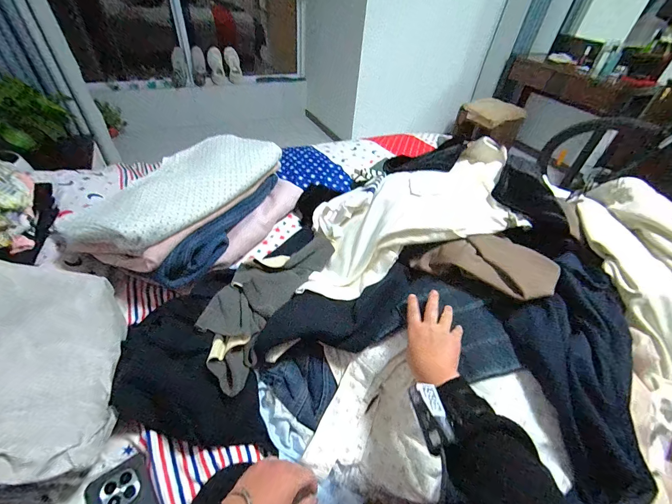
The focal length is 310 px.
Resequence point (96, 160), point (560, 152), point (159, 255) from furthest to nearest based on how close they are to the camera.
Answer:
point (560, 152), point (96, 160), point (159, 255)

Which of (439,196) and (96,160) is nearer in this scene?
(439,196)

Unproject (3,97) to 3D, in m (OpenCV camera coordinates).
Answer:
(-1.314, -0.610, 1.212)

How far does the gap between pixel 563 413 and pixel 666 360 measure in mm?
245

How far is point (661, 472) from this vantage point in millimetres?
492

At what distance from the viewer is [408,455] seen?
1.603ft

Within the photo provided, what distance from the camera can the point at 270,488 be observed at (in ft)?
1.25

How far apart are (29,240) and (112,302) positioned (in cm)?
28.4

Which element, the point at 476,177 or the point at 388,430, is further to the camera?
the point at 476,177

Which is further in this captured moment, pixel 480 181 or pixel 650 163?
pixel 650 163

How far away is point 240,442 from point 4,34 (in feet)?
6.35

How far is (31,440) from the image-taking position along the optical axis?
384 mm

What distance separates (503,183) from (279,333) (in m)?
0.55

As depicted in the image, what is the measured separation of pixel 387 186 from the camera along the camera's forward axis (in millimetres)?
776

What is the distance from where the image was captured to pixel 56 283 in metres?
0.52

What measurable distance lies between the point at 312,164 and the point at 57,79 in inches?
53.71

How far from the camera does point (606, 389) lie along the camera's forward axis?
43.1cm

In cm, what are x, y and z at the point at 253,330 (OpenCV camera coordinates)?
(-14.8, 14.0, 55.0)

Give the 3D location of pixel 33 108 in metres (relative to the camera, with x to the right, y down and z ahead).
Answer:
(-1.270, -0.603, 1.289)

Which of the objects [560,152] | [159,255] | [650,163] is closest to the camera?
[159,255]

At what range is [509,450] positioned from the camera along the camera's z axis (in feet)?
1.10

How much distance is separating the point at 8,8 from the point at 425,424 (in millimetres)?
2163

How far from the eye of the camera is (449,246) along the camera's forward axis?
1.986 feet
